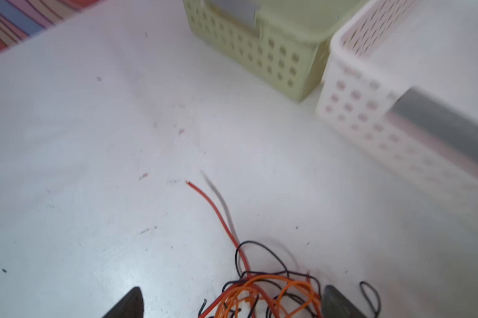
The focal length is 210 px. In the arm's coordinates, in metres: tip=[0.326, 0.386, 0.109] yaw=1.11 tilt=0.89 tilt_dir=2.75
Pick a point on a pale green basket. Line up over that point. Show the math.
Pale green basket: pixel (281, 48)
Where the gripper would land: (235, 288)
Error right in the picture ≈ 0.051 m
Error up in the picture ≈ 0.193 m
Picture right, in the arm's axes = (cos(yaw), sin(yaw)) = (cos(1.11), sin(1.11)) = (0.445, 0.896)
Picture up, in the arm's axes = (-sin(yaw), cos(yaw)) = (-0.896, 0.445)
Move = error right × picture right + error up × picture up = 0.051 × (0.445, 0.896) + 0.193 × (-0.896, 0.445) = (-0.150, 0.132) m
Target = tip + move = (0.326, 0.386) + (-0.150, 0.132) = (0.176, 0.518) m
Distance to move = √((-0.150)² + 0.132²) = 0.200 m
Lined up before the move (within 0.02 m)? 0.200 ≥ 0.02, so no
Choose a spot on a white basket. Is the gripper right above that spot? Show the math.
White basket: pixel (459, 48)
Where the gripper would land: (235, 288)
Error right in the picture ≈ 0.266 m
Error up in the picture ≈ 0.234 m
Picture right, in the arm's axes = (cos(yaw), sin(yaw)) = (cos(1.11), sin(1.11)) = (0.445, 0.896)
Picture up, in the arm's axes = (-sin(yaw), cos(yaw)) = (-0.896, 0.445)
Move = error right × picture right + error up × picture up = 0.266 × (0.445, 0.896) + 0.234 × (-0.896, 0.445) = (-0.091, 0.342) m
Target = tip + move = (0.326, 0.386) + (-0.091, 0.342) = (0.235, 0.728) m
Distance to move = √((-0.091)² + 0.342²) = 0.354 m
Lined up (within 0.02 m)? 0.354 ≥ 0.02, so no
